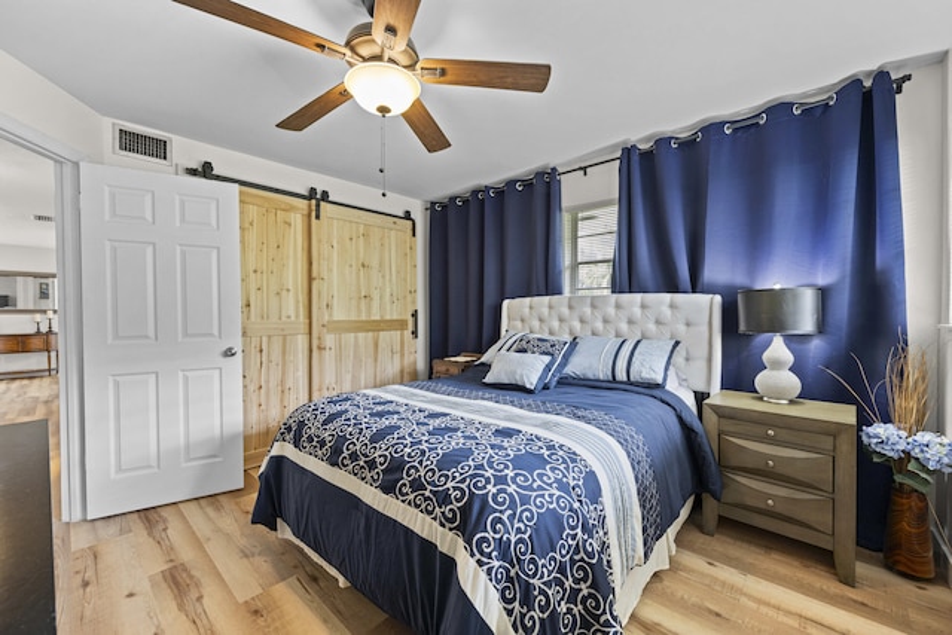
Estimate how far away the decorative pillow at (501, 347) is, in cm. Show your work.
Edges: (476, 363), (527, 333)
Actual size ~ 45.2 cm
Size in pixels = sqrt((527 - 476)**2 + (363 - 333)**2) = 59 px
Focal length ~ 410 px
Distance from the camera = focal length * actual size / size in pixels = 410 * 45.2 / 59 = 314.1 cm
